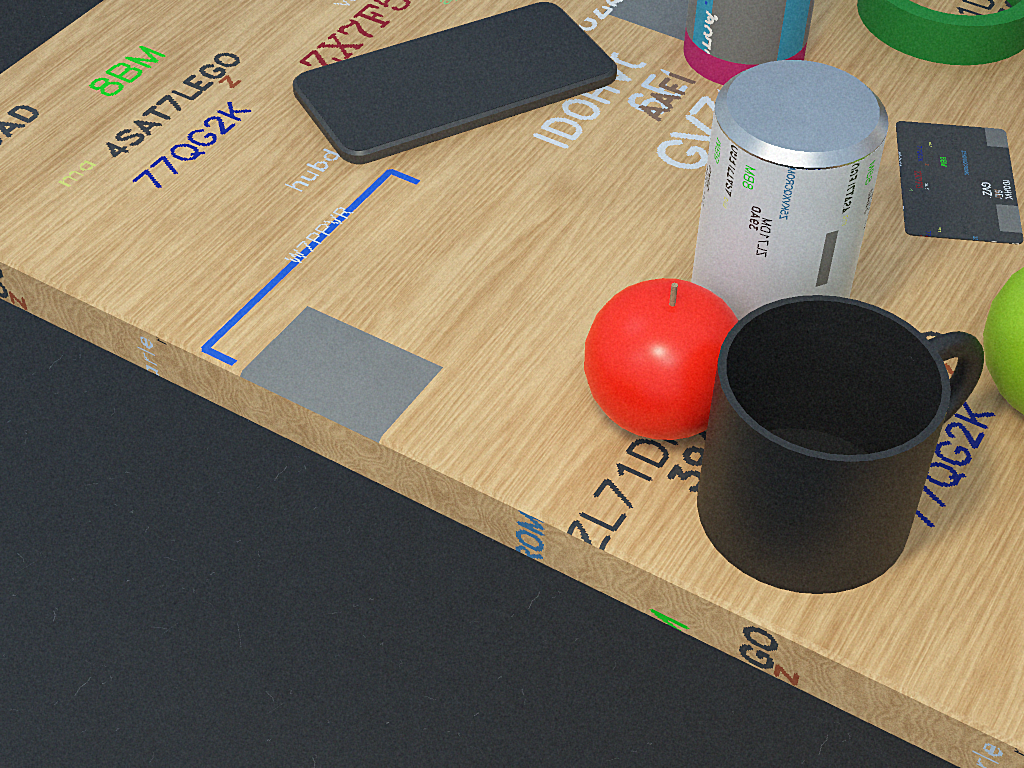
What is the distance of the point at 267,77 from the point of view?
2.751 feet

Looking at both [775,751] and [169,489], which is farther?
[169,489]

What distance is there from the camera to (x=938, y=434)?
587mm

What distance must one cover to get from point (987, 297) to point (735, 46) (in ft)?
0.608

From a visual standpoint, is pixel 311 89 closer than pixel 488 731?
Yes

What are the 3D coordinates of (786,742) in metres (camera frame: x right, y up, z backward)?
(0.238, -0.310, -1.433)

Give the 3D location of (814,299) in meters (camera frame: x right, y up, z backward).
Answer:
(0.114, 0.032, -0.622)

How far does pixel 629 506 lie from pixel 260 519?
990mm

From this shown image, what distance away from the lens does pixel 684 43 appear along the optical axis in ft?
2.814

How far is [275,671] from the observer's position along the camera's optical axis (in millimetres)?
1473

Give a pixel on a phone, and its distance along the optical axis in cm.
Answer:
[452,81], 82.5 cm

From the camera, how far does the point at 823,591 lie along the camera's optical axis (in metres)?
0.620

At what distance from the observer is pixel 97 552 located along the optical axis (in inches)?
61.46

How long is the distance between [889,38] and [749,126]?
11.10 inches

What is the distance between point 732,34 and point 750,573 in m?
0.312

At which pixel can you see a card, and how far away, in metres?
[957,183], 0.789 metres

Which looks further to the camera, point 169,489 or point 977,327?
point 169,489

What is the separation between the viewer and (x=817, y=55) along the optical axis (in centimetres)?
86.1

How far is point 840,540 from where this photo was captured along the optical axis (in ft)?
1.962
